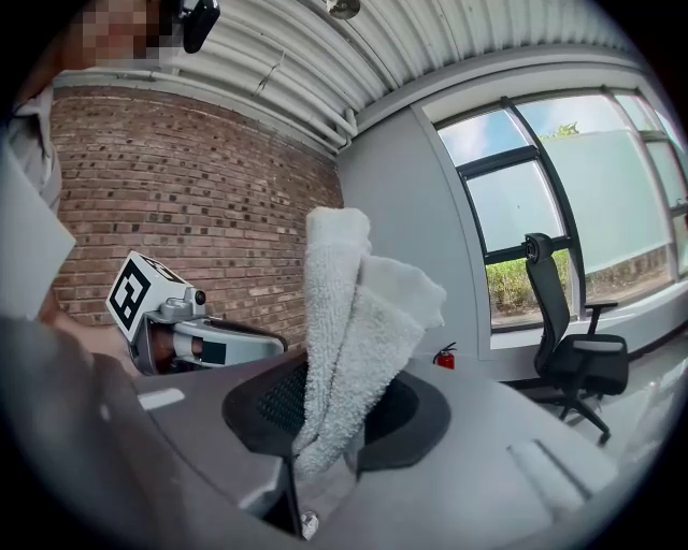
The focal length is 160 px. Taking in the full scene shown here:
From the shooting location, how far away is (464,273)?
1.06m

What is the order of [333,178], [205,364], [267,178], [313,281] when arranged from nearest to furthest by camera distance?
[313,281] < [205,364] < [267,178] < [333,178]

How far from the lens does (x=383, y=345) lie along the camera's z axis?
66 mm

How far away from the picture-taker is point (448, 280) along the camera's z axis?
113.8 cm

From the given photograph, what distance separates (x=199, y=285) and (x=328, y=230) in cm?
92.0

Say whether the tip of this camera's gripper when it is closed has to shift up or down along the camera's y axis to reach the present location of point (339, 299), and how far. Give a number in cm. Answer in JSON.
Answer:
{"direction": "up", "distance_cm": 3.8}

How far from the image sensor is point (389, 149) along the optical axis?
138.8 cm

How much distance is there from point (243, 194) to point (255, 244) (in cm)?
34.3

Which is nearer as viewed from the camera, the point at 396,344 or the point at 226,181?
the point at 396,344

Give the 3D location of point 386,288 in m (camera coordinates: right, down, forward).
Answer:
(0.021, 0.009, 0.074)

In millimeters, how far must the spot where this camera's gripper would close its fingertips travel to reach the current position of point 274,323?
988

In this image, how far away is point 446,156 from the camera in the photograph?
1.06 metres

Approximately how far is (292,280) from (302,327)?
0.34 meters

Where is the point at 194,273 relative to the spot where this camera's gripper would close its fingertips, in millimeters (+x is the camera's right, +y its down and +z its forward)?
(-732, -33, 550)

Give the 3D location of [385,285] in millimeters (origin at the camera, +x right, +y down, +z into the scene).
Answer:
(21, 7, 74)

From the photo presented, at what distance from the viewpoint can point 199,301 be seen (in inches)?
6.08

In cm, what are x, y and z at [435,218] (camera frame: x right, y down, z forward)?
(77.0, -41.2, 118.1)

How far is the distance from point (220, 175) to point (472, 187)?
2.02m

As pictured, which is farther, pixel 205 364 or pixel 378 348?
pixel 205 364

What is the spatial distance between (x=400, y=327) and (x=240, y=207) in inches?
44.56

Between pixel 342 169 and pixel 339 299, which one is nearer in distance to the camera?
pixel 339 299

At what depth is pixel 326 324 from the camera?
78mm

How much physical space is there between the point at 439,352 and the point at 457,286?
0.52m

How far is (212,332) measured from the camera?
116mm

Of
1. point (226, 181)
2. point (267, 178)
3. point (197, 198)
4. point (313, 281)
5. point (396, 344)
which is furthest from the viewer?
point (267, 178)

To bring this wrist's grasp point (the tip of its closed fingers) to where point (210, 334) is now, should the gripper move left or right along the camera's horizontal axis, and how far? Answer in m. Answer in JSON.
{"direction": "left", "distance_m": 0.106}

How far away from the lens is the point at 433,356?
1189mm
